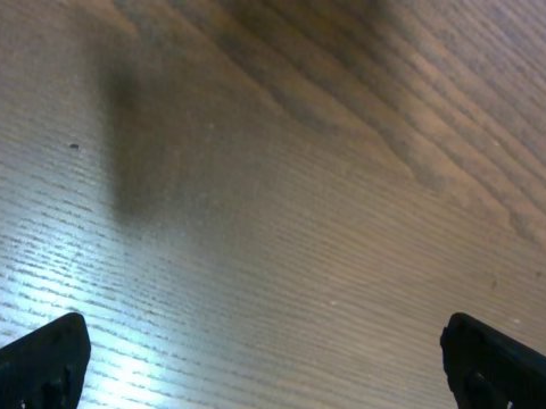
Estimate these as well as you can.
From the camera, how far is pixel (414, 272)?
about 227 millimeters

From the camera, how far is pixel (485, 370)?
about 75 millimeters

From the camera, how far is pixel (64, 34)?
about 149 millimeters

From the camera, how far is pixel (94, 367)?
about 178 millimeters

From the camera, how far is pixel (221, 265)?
about 188 millimeters

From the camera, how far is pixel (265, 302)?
about 200 millimeters

